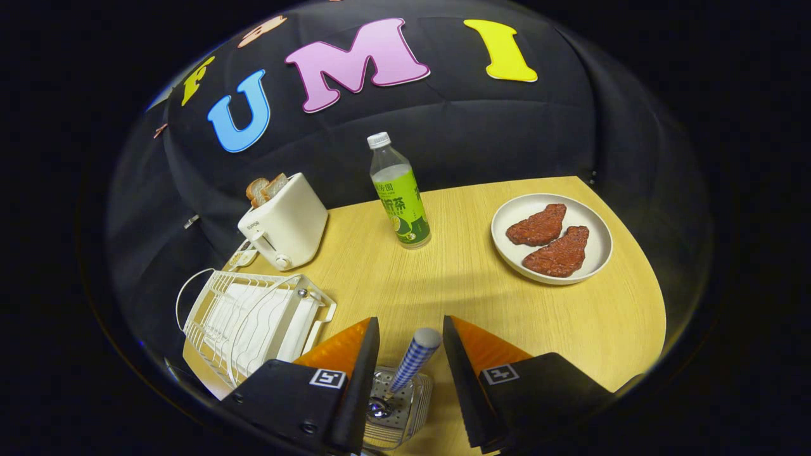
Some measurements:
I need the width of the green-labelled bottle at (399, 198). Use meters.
The estimated width of the green-labelled bottle at (399, 198) is 0.06 m.
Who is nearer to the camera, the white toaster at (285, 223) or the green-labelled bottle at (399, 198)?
Comparing how far the white toaster at (285, 223) and the green-labelled bottle at (399, 198) are from the camera, the nearer is the green-labelled bottle.
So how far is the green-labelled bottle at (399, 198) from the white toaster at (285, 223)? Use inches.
Measured point to point, the green-labelled bottle at (399, 198) and the white toaster at (285, 223) are 9 in apart.
